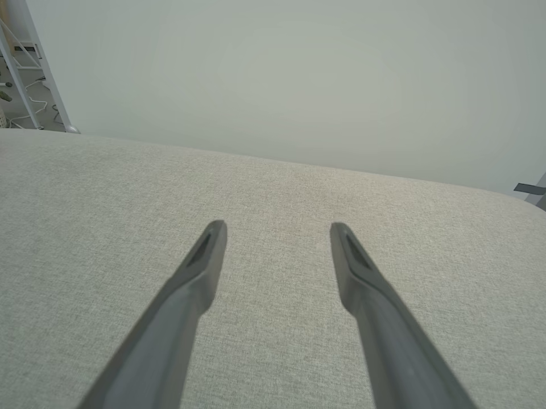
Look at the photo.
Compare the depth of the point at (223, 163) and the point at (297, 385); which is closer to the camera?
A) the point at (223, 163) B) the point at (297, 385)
B
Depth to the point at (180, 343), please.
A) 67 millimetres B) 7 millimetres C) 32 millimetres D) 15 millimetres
A
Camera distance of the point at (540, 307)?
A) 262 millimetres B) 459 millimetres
A
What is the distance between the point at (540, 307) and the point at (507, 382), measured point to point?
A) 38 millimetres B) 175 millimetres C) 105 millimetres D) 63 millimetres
C
